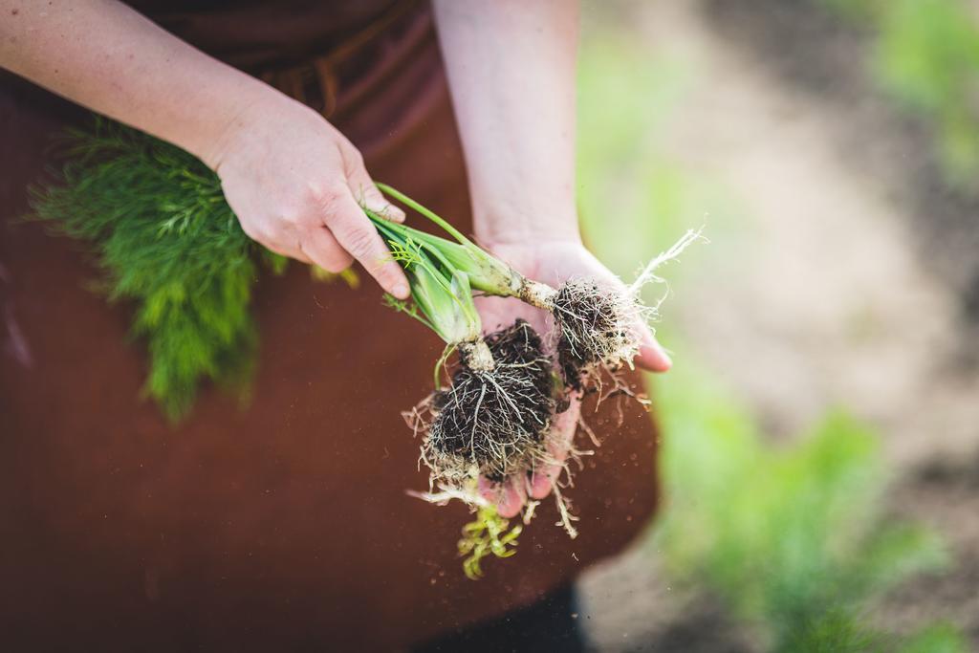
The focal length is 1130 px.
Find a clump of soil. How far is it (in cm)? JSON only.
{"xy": [493, 410], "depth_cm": 69.0}
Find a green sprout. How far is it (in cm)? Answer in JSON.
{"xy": [487, 539], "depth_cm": 73.0}
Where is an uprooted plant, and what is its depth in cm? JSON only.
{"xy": [214, 320], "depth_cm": 77.8}
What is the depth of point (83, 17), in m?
0.67
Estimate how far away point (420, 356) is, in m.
0.73
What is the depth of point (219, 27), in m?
0.73
